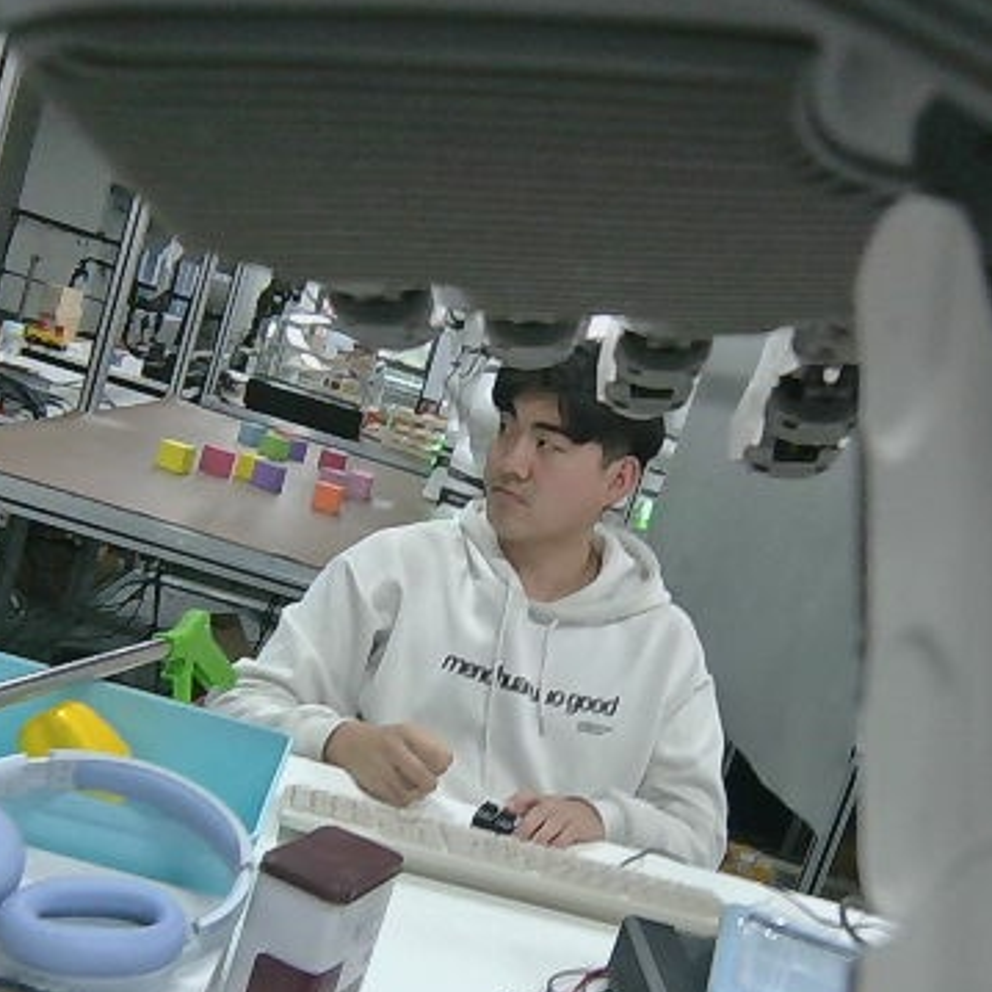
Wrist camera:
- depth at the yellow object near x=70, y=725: 952 mm
